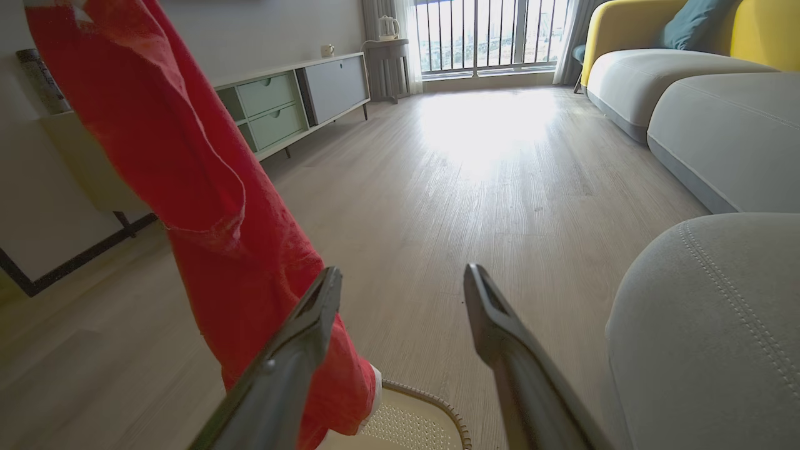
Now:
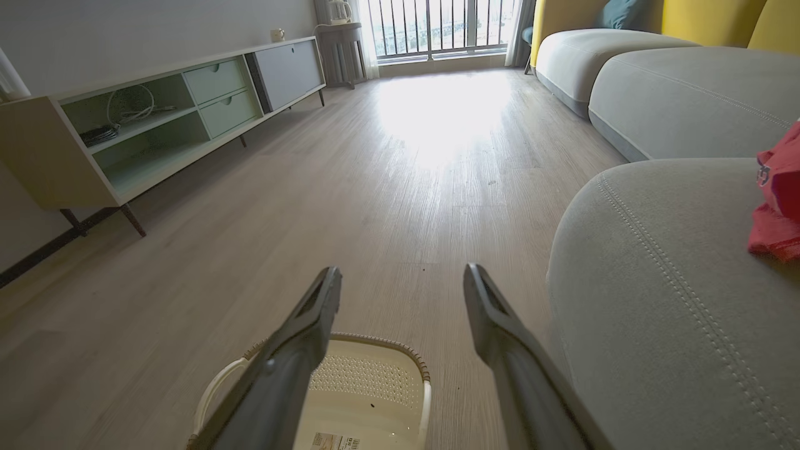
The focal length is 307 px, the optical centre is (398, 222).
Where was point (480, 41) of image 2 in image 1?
[527, 58]
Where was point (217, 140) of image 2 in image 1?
[264, 152]
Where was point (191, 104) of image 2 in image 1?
[242, 116]
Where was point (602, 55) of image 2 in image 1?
[665, 78]
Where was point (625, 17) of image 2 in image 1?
[689, 37]
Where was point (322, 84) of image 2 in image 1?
[367, 98]
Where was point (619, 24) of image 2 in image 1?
[681, 44]
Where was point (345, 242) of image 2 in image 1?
[381, 264]
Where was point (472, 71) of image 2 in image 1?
[518, 88]
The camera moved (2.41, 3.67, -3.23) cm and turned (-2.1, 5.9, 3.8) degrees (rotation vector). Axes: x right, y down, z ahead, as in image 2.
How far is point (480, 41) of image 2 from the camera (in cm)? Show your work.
In image 1: (527, 58)
Lens distortion: small
Corrected for the turn = (527, 58) rotated by (2.1, -5.9, -3.8) degrees = (482, 42)
Parallax in x = 482 - 480 = 2 px, too small to triangulate
Estimated depth ≈ 323.9 cm
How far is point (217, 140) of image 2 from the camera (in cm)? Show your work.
In image 1: (264, 152)
Lens distortion: small
Corrected for the turn = (264, 152) rotated by (2.1, -5.9, -3.8) degrees = (218, 147)
Parallax in y = 147 - 140 = 7 px, too small to triangulate
Estimated depth ≈ 140.0 cm
